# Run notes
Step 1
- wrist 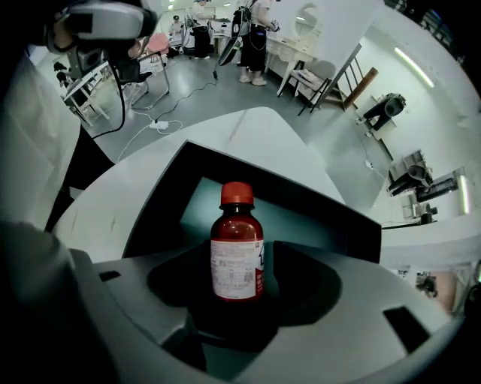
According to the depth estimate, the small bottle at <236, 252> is 7.1 cm from the camera.
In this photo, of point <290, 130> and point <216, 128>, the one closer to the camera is point <216, 128>.
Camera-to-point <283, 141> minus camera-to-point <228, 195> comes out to 8.7 cm.
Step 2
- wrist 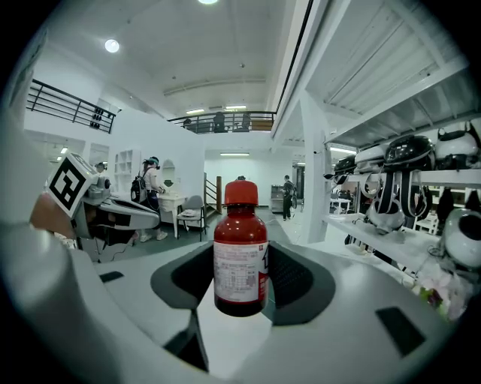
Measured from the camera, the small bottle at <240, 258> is 7.1 cm away.
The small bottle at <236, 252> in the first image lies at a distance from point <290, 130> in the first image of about 21.8 cm.
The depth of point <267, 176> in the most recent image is 501.0 cm.
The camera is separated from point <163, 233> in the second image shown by 196.0 cm.
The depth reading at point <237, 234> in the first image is 7.7 cm.
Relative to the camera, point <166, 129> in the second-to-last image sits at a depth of 101.2 cm.
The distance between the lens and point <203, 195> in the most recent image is 240.0 cm.
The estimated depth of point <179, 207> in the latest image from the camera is 212.9 cm.
